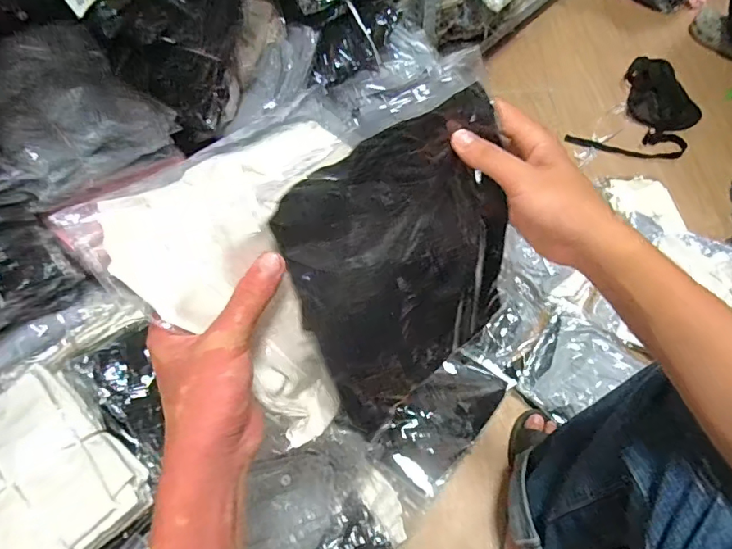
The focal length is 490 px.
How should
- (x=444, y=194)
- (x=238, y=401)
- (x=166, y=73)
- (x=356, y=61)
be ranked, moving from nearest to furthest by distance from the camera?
1. (x=238, y=401)
2. (x=444, y=194)
3. (x=166, y=73)
4. (x=356, y=61)

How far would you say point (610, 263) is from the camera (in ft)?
1.080

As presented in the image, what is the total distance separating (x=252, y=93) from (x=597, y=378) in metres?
0.815

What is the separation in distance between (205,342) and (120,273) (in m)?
0.066

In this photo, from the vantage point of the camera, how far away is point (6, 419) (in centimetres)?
73.6

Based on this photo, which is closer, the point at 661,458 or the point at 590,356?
the point at 661,458

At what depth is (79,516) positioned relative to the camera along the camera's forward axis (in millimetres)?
718

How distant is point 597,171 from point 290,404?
3.327 feet

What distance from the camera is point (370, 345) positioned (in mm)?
400

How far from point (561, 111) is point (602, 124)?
0.109m

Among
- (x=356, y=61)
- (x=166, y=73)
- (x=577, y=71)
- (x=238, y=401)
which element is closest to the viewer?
(x=238, y=401)

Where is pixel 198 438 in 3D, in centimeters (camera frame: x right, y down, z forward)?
(-9.6, 9.6, 29.5)

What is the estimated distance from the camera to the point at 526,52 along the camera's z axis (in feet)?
4.435

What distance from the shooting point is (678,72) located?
1252 mm

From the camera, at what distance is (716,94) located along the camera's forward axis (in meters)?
1.224

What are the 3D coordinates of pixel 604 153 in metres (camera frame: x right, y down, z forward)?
(0.580, -0.293, 1.134)

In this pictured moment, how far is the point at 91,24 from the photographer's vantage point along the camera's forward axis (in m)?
0.780

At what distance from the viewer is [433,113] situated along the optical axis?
0.348 m

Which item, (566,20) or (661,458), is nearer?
(661,458)

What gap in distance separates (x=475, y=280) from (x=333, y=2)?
0.698 m

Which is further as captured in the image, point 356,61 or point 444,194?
point 356,61

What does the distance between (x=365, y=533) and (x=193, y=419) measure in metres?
0.419

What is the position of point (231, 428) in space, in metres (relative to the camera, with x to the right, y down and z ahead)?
(-0.080, 0.092, 0.302)
